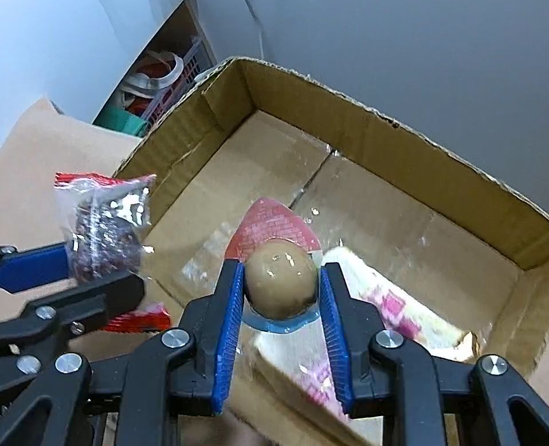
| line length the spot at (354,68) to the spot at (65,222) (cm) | 63 |
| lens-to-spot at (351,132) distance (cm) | 22 |
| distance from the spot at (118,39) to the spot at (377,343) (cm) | 58 |
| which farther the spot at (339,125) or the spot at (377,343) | spot at (339,125) |
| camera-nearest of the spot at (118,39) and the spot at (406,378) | spot at (406,378) |
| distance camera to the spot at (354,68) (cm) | 63 |
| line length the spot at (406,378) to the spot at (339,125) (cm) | 18 |
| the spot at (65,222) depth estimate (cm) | 15 |
